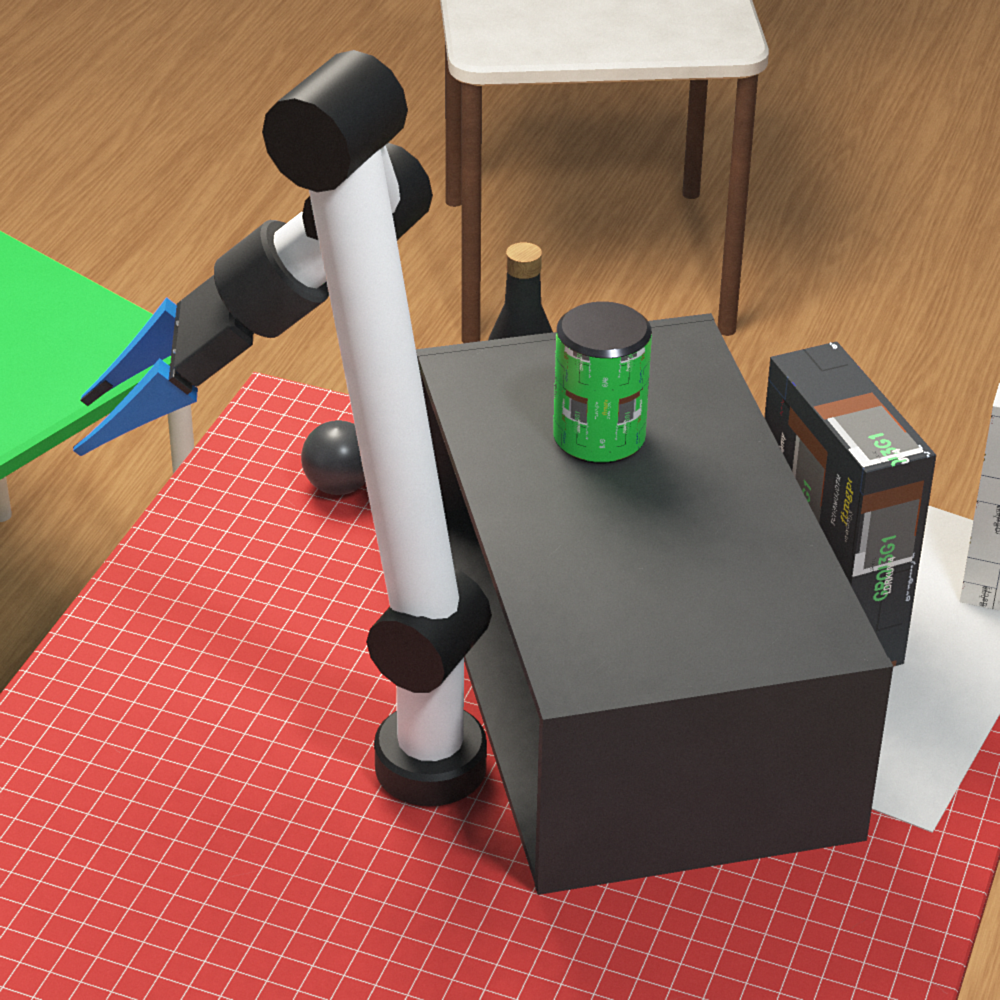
<question>Work out how far the can @ column 601, row 381 is from the box @ column 856, row 478.</question>
<answer>approximately 0.7 feet</answer>
<question>please estimate depth for the ball @ column 333, row 458</question>
<answer>approximately 7.1 feet</answer>
<question>Depth to the box @ column 856, row 478, please.</question>
<answer>approximately 6.2 feet</answer>
<question>Is it the spot at column 751, row 846 or the spot at column 338, row 473 that's farther from the camera?</question>
<answer>the spot at column 338, row 473</answer>
<question>For the log: distance between the ball @ column 333, row 458 and the spot at column 382, row 398?</question>
<answer>approximately 1.5 feet</answer>
<question>How far is the spot at column 879, row 406 from where the picture was taken?</question>
<answer>approximately 6.4 feet</answer>
<question>please estimate depth for the can @ column 601, row 381</question>
<answer>approximately 6.2 feet</answer>
<question>What's the camera depth reading for the spot at column 976, row 563?</question>
<answer>approximately 6.8 feet</answer>
